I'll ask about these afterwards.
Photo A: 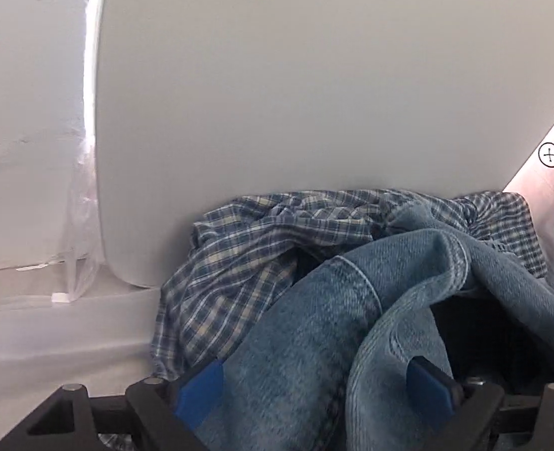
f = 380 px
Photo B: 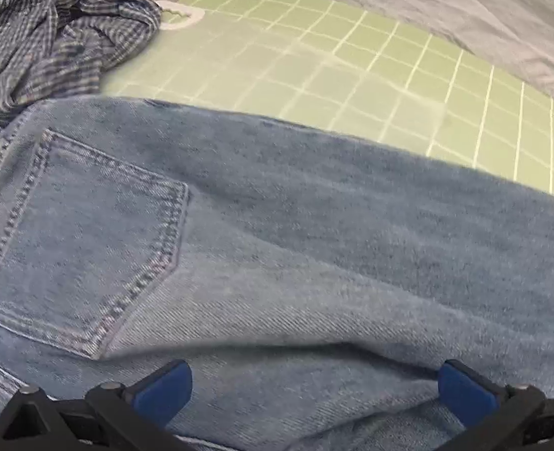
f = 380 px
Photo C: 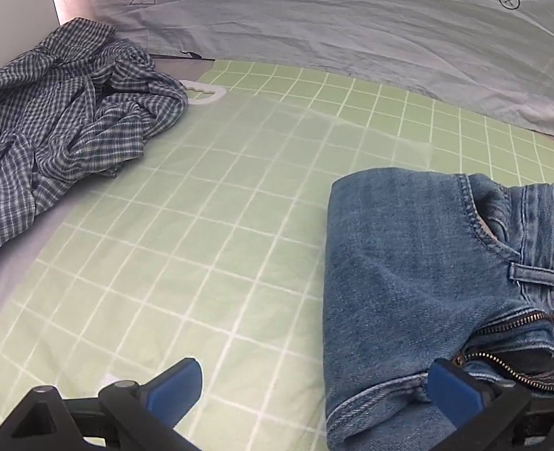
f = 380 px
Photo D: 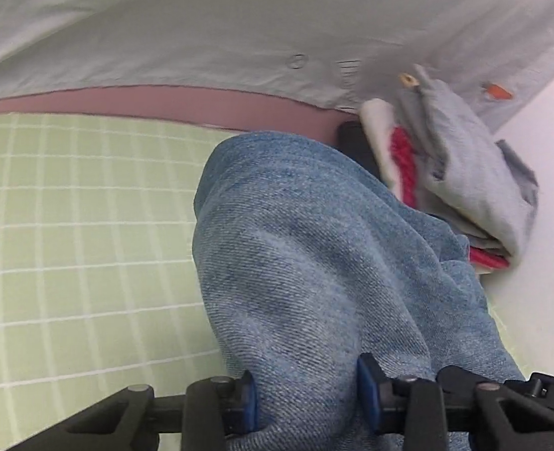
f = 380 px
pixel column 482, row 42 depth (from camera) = 21 in.
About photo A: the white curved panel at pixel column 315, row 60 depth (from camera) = 8 in.
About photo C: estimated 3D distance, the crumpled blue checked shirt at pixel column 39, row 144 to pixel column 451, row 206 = 18 in.
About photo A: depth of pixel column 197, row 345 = 7 in.
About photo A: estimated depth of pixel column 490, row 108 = 10 in.
